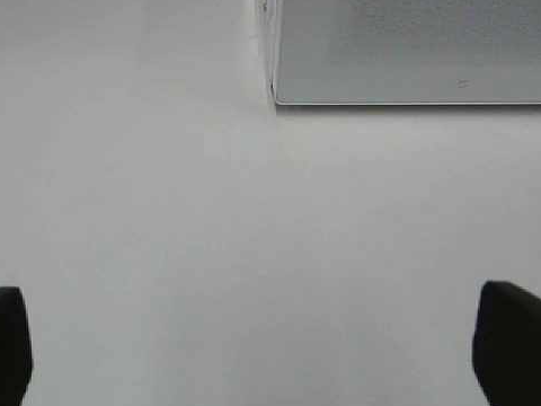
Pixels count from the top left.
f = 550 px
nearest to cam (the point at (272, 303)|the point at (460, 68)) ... The point at (272, 303).
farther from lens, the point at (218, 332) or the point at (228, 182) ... The point at (228, 182).
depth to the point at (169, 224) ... 45cm.
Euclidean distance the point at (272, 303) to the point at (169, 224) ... 11cm.
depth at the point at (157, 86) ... 56cm.
